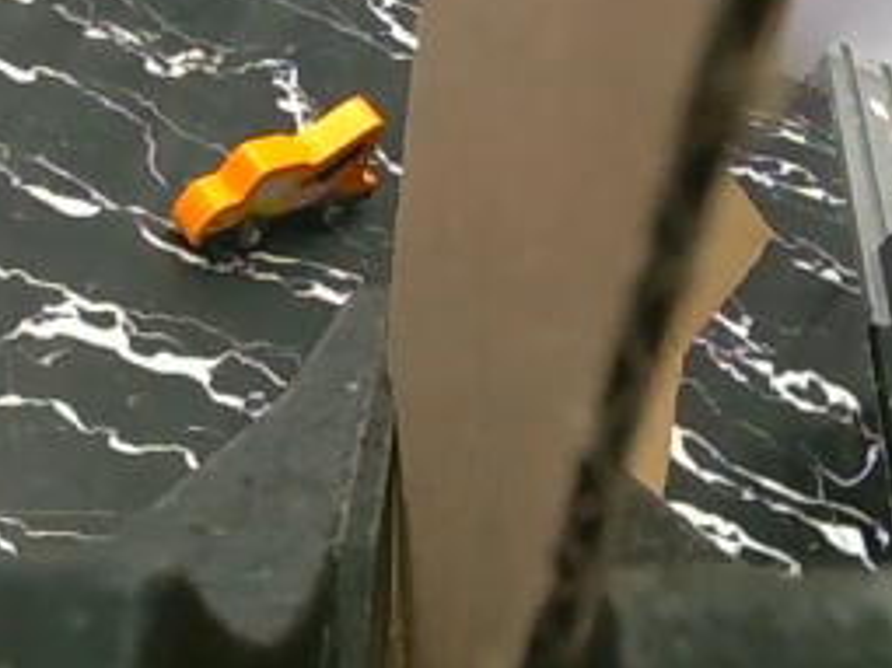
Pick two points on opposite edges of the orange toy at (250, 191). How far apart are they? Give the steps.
Real span ≈ 8.4 cm
Edge pixels: (175, 223), (379, 138)
Apparent span = √((379 - 175)² + (223 - 138)²) = 221 px
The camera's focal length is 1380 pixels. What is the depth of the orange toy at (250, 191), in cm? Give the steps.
Depth = focal length × real span / apparent span = 1380 × 8.4 / 221 = 52.5 cm
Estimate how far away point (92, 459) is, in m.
0.41
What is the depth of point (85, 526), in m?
0.39
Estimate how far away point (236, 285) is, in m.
0.49
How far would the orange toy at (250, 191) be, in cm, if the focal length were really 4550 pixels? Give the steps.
Depth = focal length × real span / apparent span = 4550 × 8.4 / 221 = 172.9 cm
